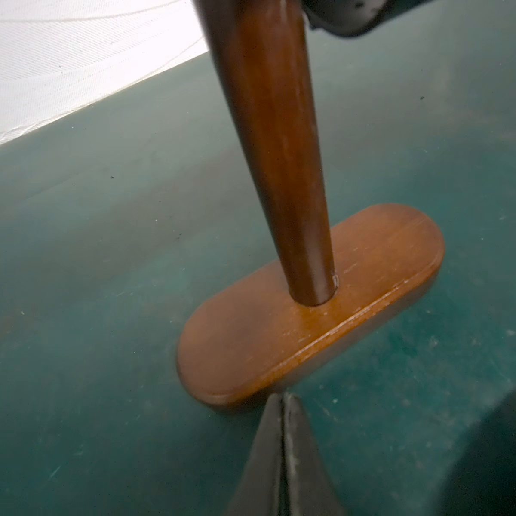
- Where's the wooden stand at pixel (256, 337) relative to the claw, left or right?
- left
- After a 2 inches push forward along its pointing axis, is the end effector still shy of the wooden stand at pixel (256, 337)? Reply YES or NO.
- NO
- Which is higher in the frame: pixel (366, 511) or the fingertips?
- the fingertips
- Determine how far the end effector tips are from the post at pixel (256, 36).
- approx. 96 millimetres
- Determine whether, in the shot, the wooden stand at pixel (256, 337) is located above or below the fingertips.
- above
